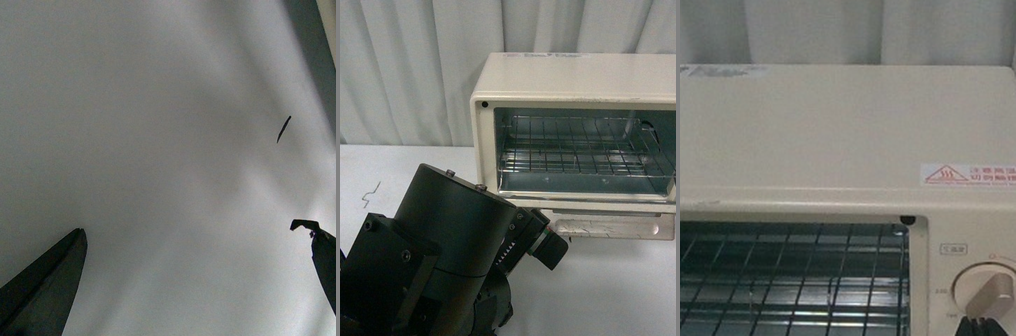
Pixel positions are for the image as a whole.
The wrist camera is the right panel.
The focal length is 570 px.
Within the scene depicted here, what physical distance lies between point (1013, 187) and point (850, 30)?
21.4cm

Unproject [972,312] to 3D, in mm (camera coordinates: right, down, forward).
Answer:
(63, 73, 279)

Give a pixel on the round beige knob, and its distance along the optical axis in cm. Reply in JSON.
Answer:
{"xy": [990, 293], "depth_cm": 27.1}

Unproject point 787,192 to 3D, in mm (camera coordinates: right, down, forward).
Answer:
(-29, 13, 284)

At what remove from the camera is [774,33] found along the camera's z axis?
444 mm

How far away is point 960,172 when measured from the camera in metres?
0.290

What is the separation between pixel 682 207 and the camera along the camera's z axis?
284 millimetres

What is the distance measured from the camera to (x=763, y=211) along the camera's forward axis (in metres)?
0.278

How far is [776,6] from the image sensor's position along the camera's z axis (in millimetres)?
431

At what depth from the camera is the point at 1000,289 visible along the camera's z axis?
26.8 centimetres

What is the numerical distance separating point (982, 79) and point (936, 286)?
7.27 inches

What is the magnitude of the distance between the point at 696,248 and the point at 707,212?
0.223 meters

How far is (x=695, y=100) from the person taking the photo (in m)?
0.400

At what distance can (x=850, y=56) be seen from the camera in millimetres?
448
